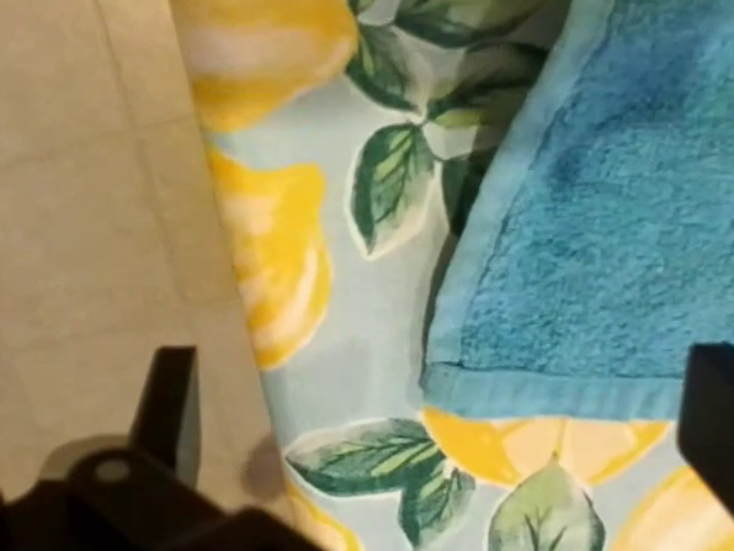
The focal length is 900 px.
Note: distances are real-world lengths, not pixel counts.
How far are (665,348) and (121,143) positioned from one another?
0.829m

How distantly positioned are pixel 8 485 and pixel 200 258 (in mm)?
428

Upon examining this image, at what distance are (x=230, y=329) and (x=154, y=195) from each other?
204 mm

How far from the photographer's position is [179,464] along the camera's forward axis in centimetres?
12.7

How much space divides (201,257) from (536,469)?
84.0 centimetres

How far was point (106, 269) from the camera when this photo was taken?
105.8cm

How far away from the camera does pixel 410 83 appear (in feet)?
0.690

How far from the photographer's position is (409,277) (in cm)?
23.5

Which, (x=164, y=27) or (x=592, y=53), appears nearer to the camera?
(x=592, y=53)

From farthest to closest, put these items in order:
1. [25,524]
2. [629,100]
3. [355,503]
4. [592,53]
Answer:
[355,503] > [629,100] > [592,53] > [25,524]

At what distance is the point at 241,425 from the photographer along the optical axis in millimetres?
1199

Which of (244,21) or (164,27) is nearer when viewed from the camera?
(244,21)

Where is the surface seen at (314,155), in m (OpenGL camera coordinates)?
(-0.013, 0.028, -0.214)

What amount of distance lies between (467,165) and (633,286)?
58mm

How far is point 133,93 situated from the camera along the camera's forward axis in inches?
37.85

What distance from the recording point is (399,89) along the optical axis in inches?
8.29

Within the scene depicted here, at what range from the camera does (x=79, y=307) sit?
3.528ft

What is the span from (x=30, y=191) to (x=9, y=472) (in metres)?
0.411

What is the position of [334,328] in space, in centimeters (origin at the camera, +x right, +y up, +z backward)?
(-0.9, -1.4, -23.8)

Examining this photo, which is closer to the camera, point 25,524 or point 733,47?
point 25,524

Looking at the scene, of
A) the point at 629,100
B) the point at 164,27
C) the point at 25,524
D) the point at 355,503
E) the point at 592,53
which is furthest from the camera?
the point at 164,27

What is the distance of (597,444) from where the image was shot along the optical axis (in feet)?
0.896

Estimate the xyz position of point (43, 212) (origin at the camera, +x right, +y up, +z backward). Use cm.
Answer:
(-37.4, 7.3, -101.1)
